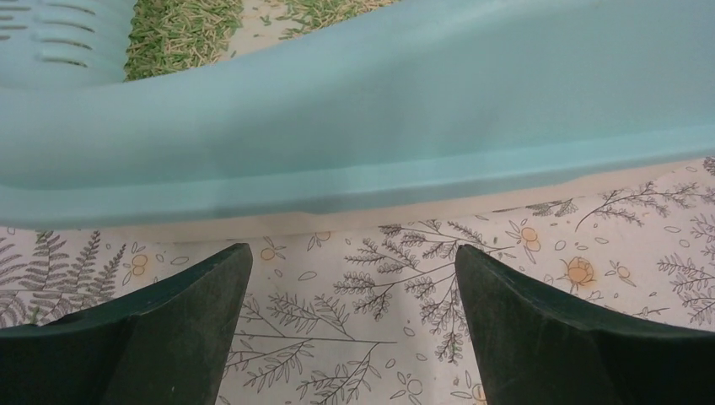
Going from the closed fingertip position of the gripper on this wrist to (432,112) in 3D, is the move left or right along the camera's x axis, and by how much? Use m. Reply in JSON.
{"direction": "right", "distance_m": 0.029}

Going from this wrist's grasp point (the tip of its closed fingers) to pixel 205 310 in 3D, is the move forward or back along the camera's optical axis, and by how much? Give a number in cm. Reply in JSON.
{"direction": "back", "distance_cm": 4.3}

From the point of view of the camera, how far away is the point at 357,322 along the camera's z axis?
21.2 centimetres

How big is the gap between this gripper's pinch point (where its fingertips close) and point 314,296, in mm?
80

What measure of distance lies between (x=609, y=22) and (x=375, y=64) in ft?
0.255

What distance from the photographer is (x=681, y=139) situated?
164mm

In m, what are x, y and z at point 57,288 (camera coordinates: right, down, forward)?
(-0.178, 0.048, 0.211)

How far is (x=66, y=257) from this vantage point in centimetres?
21.9

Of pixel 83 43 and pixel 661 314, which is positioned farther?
pixel 661 314

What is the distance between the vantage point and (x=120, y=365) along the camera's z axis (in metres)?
0.068

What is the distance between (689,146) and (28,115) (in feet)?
0.883

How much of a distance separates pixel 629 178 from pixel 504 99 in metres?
0.152

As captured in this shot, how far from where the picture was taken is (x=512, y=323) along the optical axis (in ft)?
0.320

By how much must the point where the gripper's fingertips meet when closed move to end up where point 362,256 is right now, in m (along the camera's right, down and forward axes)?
(0.004, 0.013, 0.081)

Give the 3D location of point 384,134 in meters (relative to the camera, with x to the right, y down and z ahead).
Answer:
(0.009, -0.027, 0.138)

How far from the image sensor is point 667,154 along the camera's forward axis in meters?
0.162

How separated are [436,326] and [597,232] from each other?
0.443 feet

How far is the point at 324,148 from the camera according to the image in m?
0.138

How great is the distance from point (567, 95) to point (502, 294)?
86mm

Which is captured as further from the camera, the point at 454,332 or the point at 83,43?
the point at 454,332

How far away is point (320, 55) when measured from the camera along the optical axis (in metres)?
0.117

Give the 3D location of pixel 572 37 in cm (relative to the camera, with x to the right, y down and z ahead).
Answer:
(7.1, -5.6, 11.9)

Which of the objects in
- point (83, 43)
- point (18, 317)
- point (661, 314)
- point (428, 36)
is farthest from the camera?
point (661, 314)

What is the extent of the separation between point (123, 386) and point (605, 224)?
0.285 m

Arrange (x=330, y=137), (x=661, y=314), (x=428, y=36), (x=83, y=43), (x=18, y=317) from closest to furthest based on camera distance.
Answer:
(x=428, y=36)
(x=330, y=137)
(x=83, y=43)
(x=18, y=317)
(x=661, y=314)

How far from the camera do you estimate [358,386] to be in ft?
0.644
